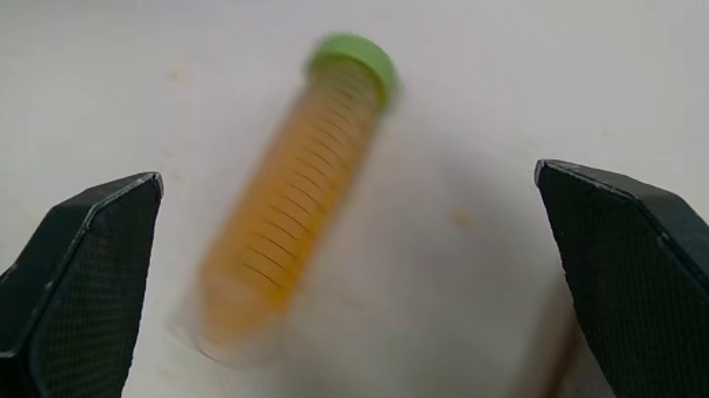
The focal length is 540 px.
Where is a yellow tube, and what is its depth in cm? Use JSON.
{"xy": [293, 191], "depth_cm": 16.6}
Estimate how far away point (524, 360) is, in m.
0.152
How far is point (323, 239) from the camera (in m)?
0.176
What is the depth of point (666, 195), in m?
0.075
